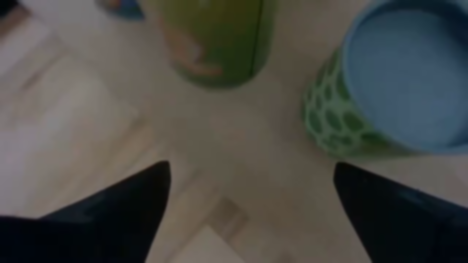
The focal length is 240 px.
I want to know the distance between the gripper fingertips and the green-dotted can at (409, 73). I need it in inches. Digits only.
3
